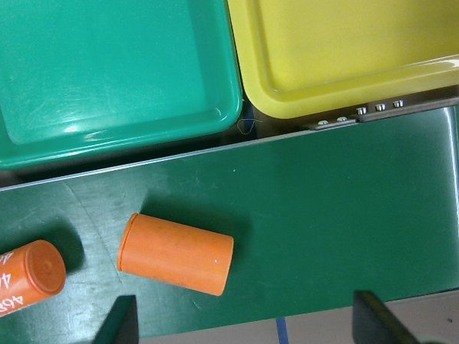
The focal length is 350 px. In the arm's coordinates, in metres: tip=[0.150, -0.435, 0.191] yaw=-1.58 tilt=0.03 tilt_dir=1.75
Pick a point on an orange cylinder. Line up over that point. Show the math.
Orange cylinder: pixel (24, 276)
Going straight down, the gripper lands at: (237, 227)
Error right in the image ~ -0.155 m
Error up in the image ~ -0.026 m
Image right, in the arm's axes = (cos(yaw), sin(yaw)) = (cos(-1.58), sin(-1.58)) = (-0.009, -1.000)
Image up, in the arm's axes = (-sin(yaw), cos(yaw)) = (1.000, -0.009)
Move = error right * image right + error up * image up = -0.155 * (-0.009, -1.000) + (-0.026) * (1.000, -0.009) = (-0.025, 0.155) m
New position = tip + move = (0.150, -0.435) + (-0.025, 0.155) = (0.125, -0.280) m
Distance to move = sqrt((-0.025)**2 + 0.155**2) = 0.157 m
Lined up before moving (within 0.02 m)? 0.157 >= 0.02, so no
